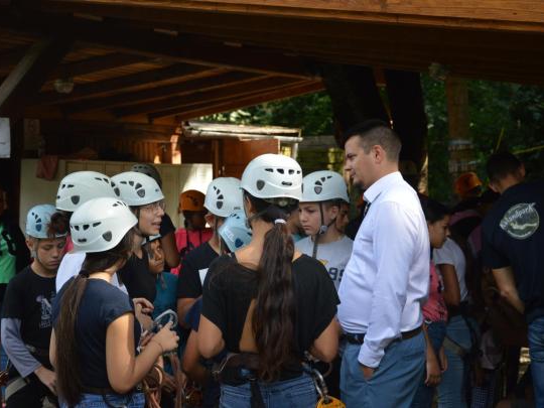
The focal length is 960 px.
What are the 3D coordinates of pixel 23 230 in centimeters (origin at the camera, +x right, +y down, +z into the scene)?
(-330, 35, 1278)

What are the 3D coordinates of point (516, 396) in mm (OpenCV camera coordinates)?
(1864, 1468, 7356)

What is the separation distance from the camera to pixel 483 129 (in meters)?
18.2

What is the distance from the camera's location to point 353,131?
5146mm

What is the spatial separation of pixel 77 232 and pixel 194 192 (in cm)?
416

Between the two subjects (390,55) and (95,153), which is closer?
(390,55)

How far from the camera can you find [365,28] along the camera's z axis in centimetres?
629

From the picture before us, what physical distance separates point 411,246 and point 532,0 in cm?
145

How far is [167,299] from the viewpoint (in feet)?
21.6

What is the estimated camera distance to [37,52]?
8523 millimetres

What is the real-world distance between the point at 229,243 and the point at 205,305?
35.4 inches

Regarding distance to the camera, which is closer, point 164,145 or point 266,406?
point 266,406

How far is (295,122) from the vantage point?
23846mm

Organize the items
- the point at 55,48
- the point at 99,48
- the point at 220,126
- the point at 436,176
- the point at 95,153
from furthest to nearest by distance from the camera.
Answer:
the point at 436,176
the point at 220,126
the point at 95,153
the point at 99,48
the point at 55,48

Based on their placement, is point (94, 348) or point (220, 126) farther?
point (220, 126)

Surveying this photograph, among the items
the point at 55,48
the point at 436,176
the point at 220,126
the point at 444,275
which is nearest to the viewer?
the point at 444,275

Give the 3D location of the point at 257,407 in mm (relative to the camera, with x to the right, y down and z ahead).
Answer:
(-68, 950, 4496)

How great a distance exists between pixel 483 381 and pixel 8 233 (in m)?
4.42

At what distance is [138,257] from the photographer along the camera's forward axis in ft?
19.4

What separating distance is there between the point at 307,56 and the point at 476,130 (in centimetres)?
901

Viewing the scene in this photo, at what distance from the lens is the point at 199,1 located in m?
6.10

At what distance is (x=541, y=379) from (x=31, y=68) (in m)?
5.06

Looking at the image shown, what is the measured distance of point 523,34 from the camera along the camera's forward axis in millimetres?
5393
